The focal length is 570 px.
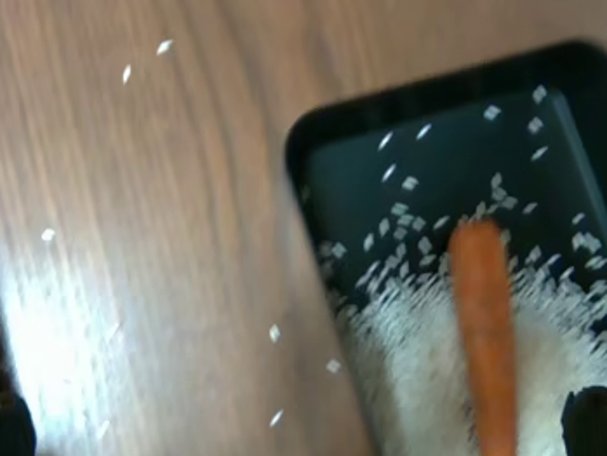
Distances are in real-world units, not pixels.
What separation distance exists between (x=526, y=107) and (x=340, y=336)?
16.4 cm

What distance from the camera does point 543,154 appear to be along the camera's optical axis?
1.027ft

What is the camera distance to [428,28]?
12.41 inches

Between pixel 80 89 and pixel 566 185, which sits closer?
pixel 80 89

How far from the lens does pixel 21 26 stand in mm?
281

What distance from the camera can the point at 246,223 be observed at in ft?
0.937

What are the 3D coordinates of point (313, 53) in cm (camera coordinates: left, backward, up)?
(-0.5, -30.3, 9.4)

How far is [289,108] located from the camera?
0.297m

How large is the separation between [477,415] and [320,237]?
11.5cm

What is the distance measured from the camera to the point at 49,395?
0.262m

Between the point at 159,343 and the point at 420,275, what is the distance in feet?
0.444

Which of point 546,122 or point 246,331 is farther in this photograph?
point 546,122

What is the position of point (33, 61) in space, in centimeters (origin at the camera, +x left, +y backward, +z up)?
(13.5, -28.0, 8.3)

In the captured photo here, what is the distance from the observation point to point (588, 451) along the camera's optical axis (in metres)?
0.090

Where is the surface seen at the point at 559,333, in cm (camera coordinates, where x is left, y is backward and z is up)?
(-13.6, -30.2, -5.6)

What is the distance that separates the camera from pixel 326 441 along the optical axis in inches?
10.96

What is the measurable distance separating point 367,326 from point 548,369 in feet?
0.330

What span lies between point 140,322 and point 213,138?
0.323 ft

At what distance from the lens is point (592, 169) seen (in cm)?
31.2

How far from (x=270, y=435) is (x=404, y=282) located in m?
0.101

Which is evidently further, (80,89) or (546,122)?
(546,122)
